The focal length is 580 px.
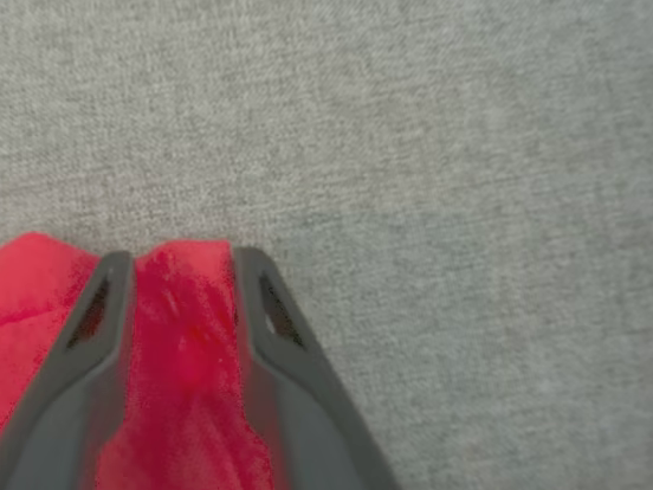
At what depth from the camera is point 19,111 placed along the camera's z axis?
4.61 inches

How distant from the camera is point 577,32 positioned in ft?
0.470

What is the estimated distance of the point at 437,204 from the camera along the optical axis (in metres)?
0.132

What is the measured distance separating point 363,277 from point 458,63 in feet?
0.169

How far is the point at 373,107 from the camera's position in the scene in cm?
13.2

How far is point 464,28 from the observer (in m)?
0.139

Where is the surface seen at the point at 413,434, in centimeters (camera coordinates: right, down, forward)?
(1.6, 3.7, 12.6)

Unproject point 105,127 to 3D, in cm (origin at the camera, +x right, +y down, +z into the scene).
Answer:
(-4.7, -2.6, 12.0)

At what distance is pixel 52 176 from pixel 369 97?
71 millimetres

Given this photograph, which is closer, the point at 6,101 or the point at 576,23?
the point at 6,101

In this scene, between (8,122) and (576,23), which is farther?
(576,23)

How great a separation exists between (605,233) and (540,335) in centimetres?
2.5

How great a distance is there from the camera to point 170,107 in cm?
12.4

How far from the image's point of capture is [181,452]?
106 mm

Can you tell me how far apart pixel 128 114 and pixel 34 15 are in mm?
33

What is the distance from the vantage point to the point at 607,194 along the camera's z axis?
140 mm

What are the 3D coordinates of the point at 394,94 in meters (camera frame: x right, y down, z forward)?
(0.014, -0.033, 0.134)

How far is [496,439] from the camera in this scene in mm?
130

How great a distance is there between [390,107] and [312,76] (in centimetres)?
1.8

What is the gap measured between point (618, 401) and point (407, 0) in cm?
9.4
